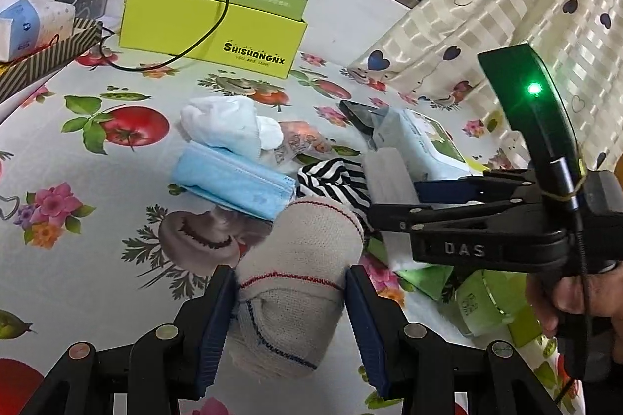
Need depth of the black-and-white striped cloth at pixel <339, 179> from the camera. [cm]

Approximately 23.7 centimetres.

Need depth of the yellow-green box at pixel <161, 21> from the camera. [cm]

Approximately 35.3 centimetres.

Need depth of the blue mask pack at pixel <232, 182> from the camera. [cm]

Approximately 20.9 centimetres.

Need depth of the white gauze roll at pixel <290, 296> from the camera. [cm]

Approximately 10.2 centimetres.

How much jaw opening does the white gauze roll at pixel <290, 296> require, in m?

Approximately 0.043 metres.

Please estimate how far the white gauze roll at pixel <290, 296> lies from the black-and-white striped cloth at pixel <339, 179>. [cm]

Approximately 14.9 centimetres.

